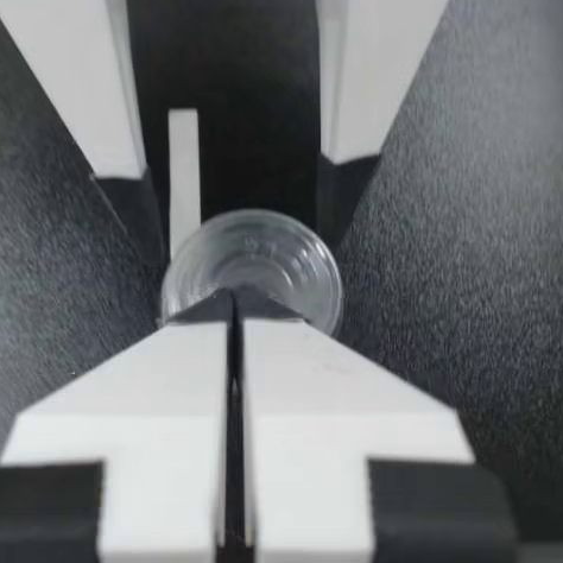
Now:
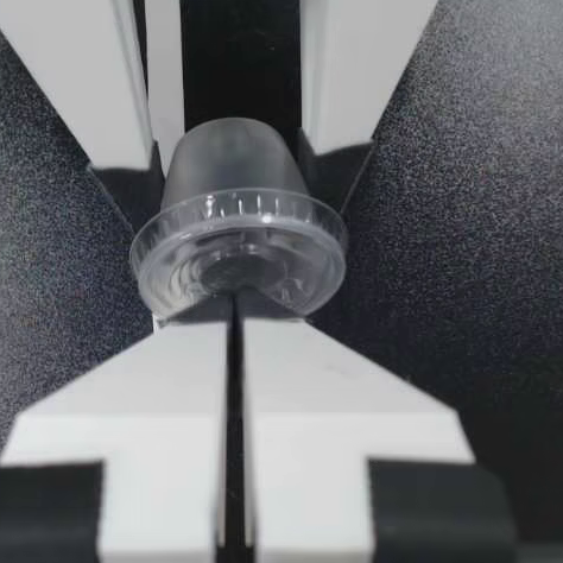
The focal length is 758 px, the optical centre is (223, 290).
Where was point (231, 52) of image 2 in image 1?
[241, 159]
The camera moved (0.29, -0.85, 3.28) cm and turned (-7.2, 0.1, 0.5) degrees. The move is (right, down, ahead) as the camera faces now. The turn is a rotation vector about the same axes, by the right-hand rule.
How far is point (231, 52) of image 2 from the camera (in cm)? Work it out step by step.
Match in image 1: (241, 159)
Lens distortion: small
Without the rotation = (241, 159) rotated by (7.2, -0.1, -0.5) degrees = (239, 58)
Shift in x = 239 - 231 = 8 px, too small to triangulate
Depth by eye ≈ 19.1 cm
